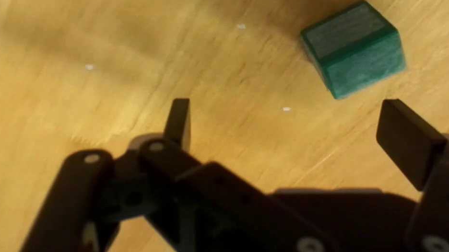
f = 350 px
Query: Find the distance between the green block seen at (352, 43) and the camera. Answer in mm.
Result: 176
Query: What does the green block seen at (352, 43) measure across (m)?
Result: 0.04
